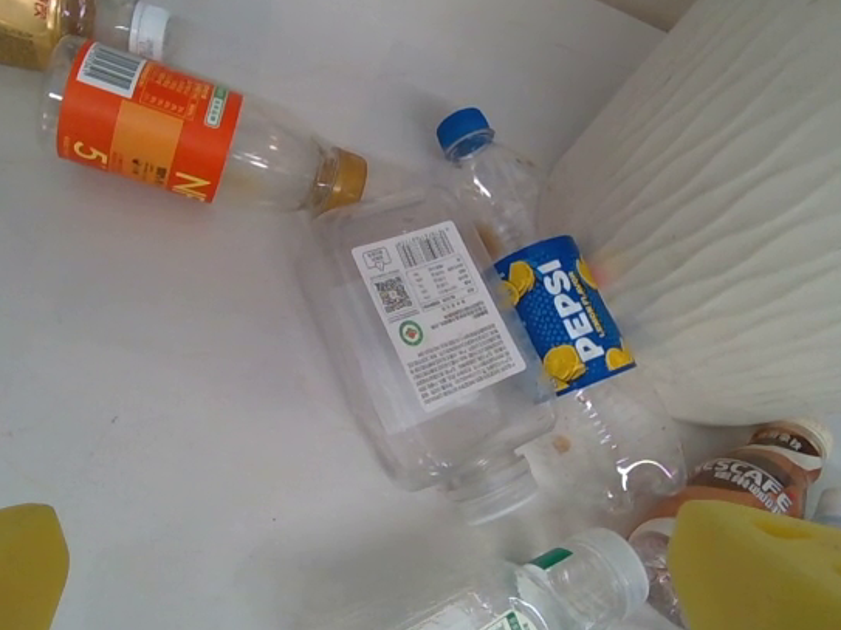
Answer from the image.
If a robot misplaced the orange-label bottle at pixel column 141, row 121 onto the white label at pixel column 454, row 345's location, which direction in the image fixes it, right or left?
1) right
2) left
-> 2)
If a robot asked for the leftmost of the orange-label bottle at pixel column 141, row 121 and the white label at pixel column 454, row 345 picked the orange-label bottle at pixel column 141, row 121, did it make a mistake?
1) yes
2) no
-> 2)
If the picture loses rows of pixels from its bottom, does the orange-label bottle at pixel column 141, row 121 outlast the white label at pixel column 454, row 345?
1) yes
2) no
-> 1)
